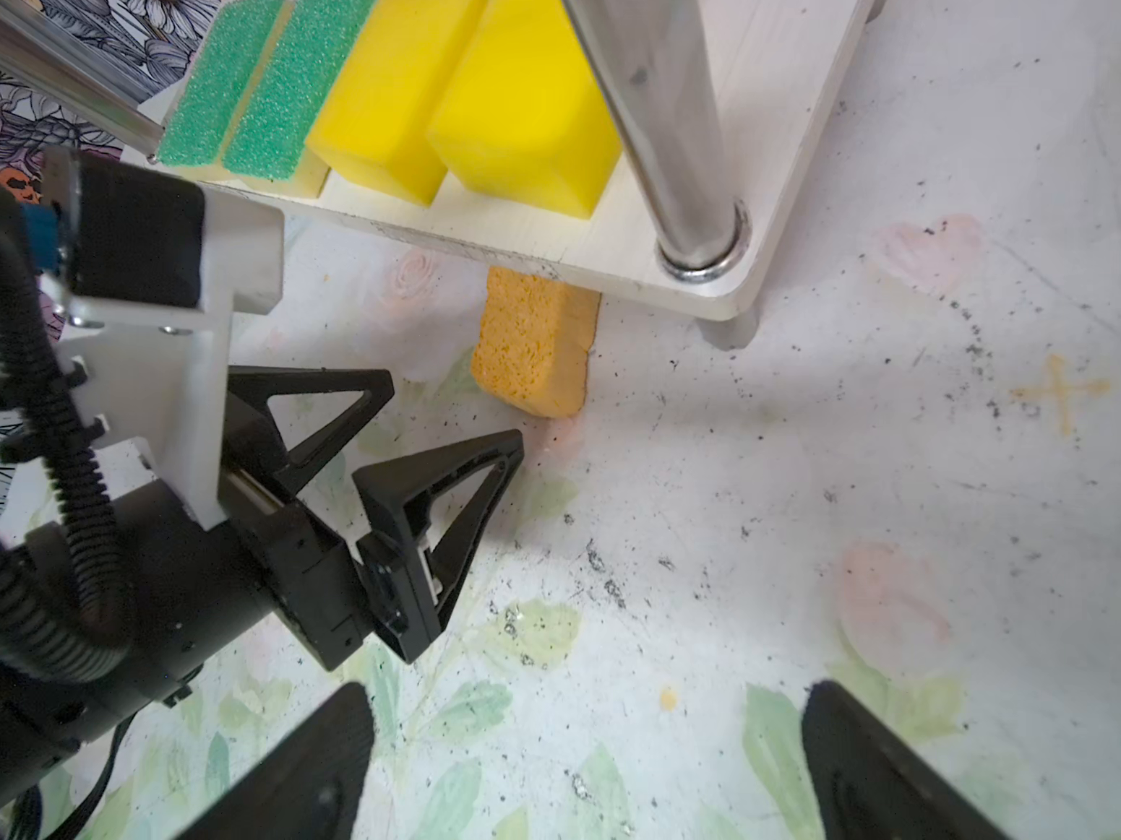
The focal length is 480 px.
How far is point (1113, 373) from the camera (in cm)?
16.1
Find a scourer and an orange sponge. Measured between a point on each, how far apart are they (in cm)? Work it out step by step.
Scourer: at (367, 137), depth ≈ 21.3 cm
Orange sponge: at (540, 314), depth ≈ 22.8 cm
Gap in the image plane ≈ 10.2 cm
Depth gap = 22.8 − 21.3 = 1.5 cm
Total distance = √(gap in the image plane² + depth gap²) = √(10.2² + 1.5²) = 10.3 cm
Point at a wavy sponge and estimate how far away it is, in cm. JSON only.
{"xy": [251, 19], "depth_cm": 31.5}
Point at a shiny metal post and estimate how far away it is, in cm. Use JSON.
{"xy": [637, 16], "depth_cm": 8.8}
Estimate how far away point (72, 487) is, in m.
0.127
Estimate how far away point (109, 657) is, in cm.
11.3
